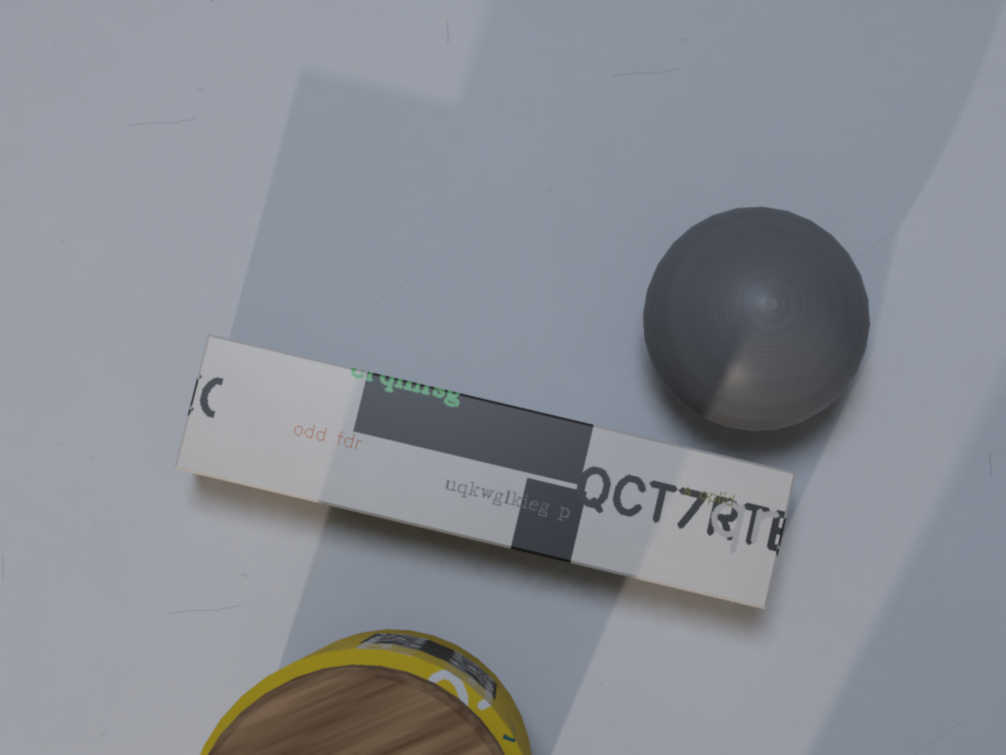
As the crow flies, the ball at (756,319) to the box at (486,471) is 4 in.
Measured from the camera, the ball at (756,319) is 20 in away.
From where the picture was taken, the box at (486,471) is about 21 in away.
The z-distance from the camera to the spot at pixel (731,330) is 20 in.
Between the spot at pixel (385,397) and the spot at pixel (308,223), the distance is 3 in.
The range from the camera to the spot at pixel (299,662) is 18 in.
The camera sees the spot at pixel (308,223) at a depth of 23 in.
